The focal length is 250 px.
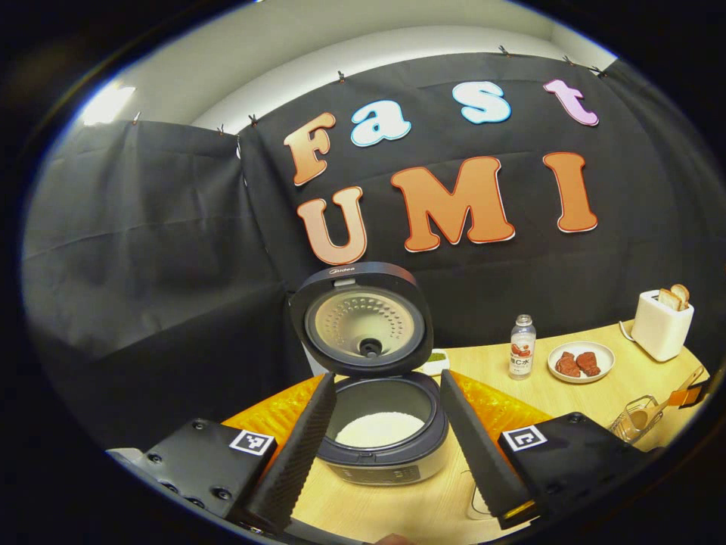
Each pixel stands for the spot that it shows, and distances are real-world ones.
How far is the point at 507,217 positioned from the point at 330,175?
68.4 centimetres

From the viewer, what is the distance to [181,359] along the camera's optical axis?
0.593 meters

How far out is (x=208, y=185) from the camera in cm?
88.3

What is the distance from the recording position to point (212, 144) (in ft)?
2.964

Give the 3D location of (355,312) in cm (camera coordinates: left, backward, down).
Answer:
(1.4, -39.9, 7.7)

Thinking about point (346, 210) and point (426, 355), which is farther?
point (346, 210)

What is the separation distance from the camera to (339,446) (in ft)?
0.853

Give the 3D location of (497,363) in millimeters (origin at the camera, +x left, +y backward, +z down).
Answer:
(-399, -598, 312)

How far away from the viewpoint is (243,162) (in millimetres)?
1103

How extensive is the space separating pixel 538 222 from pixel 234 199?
127.3 cm

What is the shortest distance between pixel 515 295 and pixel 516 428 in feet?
2.449

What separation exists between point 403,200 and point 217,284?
78.9 centimetres

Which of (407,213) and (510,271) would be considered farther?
(407,213)

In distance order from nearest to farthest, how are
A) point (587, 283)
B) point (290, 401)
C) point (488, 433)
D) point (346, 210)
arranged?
point (488, 433) → point (290, 401) → point (587, 283) → point (346, 210)

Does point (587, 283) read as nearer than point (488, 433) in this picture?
No

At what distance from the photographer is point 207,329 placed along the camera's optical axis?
729 mm

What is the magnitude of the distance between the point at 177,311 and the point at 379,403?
70.9 cm

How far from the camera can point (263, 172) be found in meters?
1.079

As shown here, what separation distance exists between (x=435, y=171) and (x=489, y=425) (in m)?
0.799

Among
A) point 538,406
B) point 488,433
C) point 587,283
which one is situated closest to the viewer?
point 488,433

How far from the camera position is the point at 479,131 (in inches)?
23.31

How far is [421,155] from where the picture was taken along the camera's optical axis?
28.10 inches

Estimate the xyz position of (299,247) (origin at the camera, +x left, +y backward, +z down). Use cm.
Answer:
(30.1, -111.5, -13.6)
